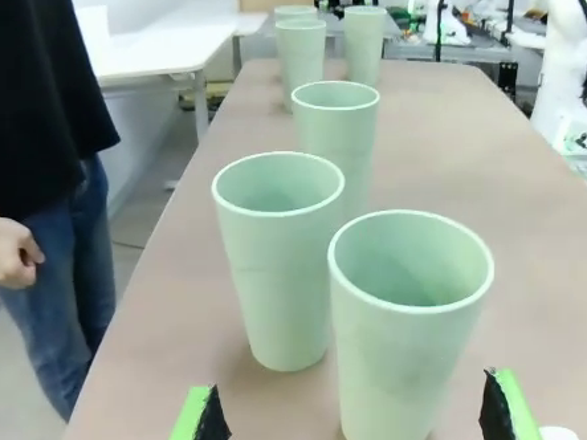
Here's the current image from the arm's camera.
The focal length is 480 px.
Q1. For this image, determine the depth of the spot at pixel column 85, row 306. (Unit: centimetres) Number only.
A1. 99.2

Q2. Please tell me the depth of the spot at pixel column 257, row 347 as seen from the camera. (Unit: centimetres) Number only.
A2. 37.7

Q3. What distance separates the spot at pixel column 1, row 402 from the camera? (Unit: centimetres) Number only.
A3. 136.3

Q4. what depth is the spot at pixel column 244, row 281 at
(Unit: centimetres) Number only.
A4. 32.9

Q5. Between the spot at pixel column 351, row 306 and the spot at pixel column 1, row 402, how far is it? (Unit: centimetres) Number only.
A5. 164.0

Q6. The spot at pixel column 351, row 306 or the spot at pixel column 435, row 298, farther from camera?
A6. spot at pixel column 435, row 298

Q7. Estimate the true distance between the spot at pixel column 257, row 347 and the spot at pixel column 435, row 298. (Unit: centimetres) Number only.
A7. 15.5

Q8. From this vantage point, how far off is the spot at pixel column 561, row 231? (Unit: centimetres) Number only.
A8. 53.8

